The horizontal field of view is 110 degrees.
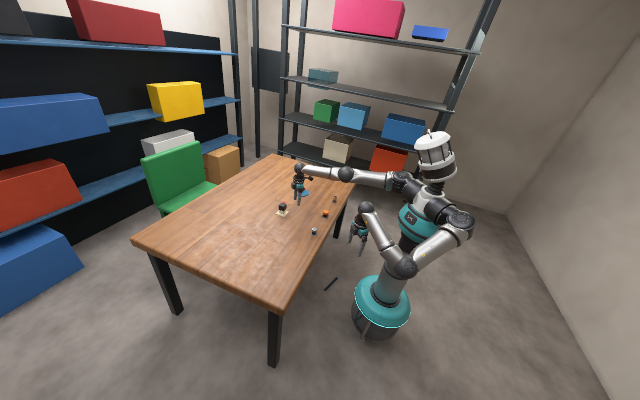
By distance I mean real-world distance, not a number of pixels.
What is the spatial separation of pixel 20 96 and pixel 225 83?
2.21m

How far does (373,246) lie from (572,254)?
1.78 meters

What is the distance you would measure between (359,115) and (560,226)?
236.6 cm

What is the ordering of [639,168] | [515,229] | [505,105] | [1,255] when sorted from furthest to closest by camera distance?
[515,229] > [505,105] > [639,168] > [1,255]

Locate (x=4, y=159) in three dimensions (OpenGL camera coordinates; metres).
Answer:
(-1.990, 0.255, -1.432)

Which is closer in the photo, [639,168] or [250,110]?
[639,168]

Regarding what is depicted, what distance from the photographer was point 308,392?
1.31 metres

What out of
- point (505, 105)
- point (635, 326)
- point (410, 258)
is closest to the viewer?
point (410, 258)

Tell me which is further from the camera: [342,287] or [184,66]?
[184,66]

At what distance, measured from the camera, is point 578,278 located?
1957 millimetres

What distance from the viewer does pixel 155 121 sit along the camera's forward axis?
2.23 metres

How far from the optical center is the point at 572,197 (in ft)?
7.50

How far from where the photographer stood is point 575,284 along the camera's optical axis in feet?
6.45

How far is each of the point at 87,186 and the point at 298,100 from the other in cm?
236.8

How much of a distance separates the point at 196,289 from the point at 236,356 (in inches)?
24.02

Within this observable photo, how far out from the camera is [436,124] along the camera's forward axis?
2626mm

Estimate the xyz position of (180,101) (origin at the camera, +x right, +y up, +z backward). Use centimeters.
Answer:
(-132.5, 93.6, -215.6)

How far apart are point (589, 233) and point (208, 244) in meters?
3.06

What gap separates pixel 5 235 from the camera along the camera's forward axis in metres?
1.38

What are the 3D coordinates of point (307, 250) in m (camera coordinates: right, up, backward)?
(-0.069, -0.278, -1.251)

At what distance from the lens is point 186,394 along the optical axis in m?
1.23

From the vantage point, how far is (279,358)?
139.6 cm

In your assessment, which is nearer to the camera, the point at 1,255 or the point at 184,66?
the point at 1,255
